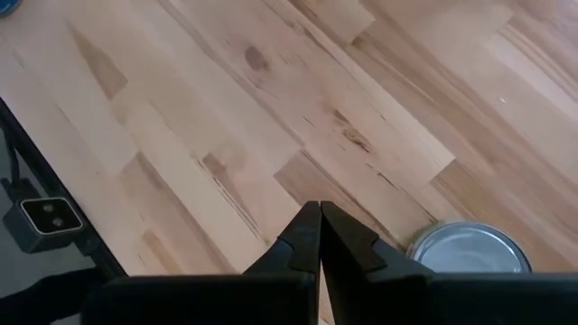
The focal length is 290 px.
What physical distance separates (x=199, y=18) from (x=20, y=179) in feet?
0.881

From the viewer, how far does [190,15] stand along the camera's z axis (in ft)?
1.037

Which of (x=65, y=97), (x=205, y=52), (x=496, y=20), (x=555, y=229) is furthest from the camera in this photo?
(x=65, y=97)

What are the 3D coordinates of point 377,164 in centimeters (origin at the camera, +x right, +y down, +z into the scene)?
(7.6, 0.2, 26.7)

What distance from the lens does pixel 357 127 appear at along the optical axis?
0.273 meters

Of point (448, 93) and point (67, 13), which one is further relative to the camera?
point (67, 13)

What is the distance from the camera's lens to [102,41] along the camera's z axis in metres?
0.334

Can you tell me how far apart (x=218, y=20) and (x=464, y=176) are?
287mm

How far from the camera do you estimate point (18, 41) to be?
14.02 inches

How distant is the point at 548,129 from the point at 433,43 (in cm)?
12.2

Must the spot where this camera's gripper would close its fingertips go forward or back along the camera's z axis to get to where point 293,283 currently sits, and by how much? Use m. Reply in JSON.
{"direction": "back", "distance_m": 0.074}

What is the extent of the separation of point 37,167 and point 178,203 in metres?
0.182

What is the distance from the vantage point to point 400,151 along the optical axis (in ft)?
0.868

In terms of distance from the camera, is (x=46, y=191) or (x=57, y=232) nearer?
(x=57, y=232)

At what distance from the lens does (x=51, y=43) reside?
346mm

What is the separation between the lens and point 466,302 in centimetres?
3.5

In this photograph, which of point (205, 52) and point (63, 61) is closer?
point (205, 52)

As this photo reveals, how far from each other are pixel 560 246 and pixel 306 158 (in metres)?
0.221

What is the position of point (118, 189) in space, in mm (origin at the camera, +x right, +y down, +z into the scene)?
(-189, 29, 312)

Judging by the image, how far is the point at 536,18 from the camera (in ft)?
0.835

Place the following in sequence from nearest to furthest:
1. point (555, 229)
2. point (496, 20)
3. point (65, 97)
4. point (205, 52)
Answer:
point (555, 229)
point (496, 20)
point (205, 52)
point (65, 97)

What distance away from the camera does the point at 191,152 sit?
30.0 centimetres

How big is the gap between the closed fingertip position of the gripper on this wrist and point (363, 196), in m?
0.166

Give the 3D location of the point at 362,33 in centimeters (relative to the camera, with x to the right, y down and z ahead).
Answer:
(6.6, -12.4, 28.1)

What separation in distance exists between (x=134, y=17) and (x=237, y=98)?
163mm

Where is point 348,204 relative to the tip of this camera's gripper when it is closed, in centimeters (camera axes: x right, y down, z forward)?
(3.9, 2.0, 15.9)

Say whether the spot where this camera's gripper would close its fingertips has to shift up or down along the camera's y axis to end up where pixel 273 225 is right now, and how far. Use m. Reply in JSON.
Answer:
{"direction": "down", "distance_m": 0.041}
